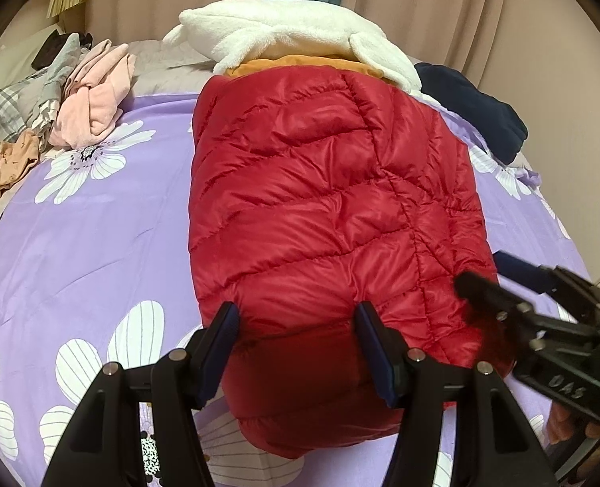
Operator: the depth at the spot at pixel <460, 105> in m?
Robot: 0.41 m
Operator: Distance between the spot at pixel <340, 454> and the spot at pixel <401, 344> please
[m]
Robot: 0.12 m
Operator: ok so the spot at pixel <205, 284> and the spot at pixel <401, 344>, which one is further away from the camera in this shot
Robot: the spot at pixel <205, 284>
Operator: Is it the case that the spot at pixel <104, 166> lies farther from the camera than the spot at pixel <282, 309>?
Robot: yes
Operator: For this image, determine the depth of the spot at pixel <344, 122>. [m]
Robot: 0.13 m
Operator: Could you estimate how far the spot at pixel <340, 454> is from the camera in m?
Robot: 0.12 m
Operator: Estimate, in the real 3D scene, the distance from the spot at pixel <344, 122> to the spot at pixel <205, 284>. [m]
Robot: 0.12 m
